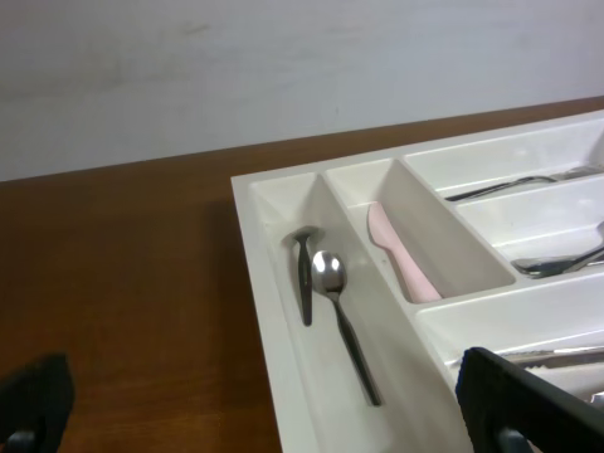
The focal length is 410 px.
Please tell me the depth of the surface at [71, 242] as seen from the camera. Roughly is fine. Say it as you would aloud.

forty-three centimetres

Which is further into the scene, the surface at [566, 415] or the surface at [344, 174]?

the surface at [344, 174]

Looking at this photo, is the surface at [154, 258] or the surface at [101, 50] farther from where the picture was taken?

the surface at [101, 50]

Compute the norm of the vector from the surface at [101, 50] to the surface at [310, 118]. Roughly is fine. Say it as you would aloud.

thirty centimetres

